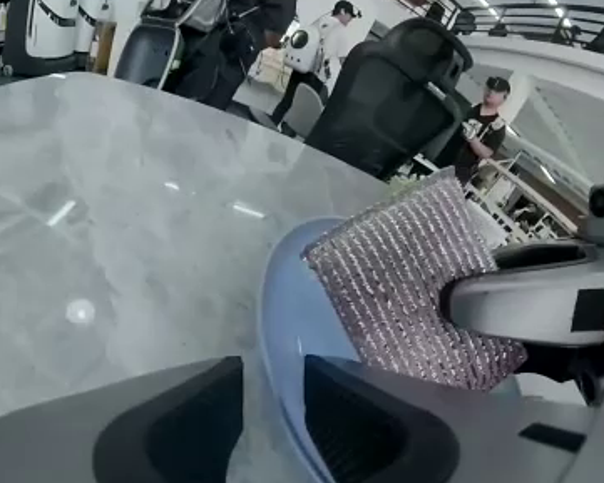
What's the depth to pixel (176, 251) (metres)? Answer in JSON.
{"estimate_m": 0.163}

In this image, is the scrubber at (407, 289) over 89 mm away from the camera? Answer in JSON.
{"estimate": true}

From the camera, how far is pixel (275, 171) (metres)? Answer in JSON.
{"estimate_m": 0.341}

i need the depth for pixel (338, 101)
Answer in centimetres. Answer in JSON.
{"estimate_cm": 66.3}

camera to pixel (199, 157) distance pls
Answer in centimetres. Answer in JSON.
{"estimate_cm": 27.4}

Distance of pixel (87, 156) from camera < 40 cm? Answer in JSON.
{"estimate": true}

